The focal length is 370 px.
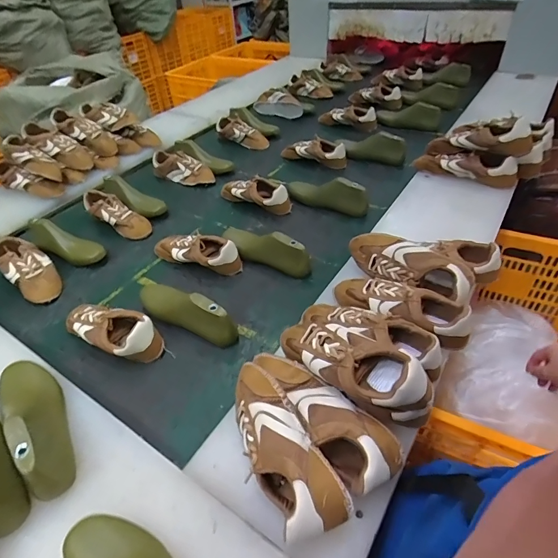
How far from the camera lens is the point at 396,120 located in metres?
1.462

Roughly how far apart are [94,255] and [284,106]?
102.4 cm

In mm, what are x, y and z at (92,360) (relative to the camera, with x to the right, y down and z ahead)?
(-348, 151, 688)

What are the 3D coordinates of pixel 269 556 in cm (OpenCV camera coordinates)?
(-1.1, 31.7, 42.3)

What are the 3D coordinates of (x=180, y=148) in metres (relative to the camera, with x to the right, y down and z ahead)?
(-0.325, -0.432, 1.223)

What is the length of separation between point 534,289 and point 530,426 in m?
0.549

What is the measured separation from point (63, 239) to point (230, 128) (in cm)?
73.0

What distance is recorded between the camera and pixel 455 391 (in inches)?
28.76

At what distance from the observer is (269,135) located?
1410 millimetres

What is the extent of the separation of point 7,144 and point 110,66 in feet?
1.929

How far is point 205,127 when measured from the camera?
1.519 metres

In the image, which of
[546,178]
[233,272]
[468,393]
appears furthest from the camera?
[546,178]

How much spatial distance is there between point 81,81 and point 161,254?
112.0 cm

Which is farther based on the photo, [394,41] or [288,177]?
[394,41]

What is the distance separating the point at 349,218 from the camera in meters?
1.000

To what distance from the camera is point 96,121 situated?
1.232m

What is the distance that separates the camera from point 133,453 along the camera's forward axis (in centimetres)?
52.0

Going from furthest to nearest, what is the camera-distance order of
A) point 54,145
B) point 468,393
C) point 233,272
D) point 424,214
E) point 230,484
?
point 54,145 → point 424,214 → point 233,272 → point 468,393 → point 230,484

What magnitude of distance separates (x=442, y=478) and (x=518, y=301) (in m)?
0.868

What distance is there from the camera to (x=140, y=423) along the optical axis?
0.597 metres

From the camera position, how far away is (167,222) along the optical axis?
3.346ft

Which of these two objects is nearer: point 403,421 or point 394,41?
point 403,421

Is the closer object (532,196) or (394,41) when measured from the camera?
(532,196)
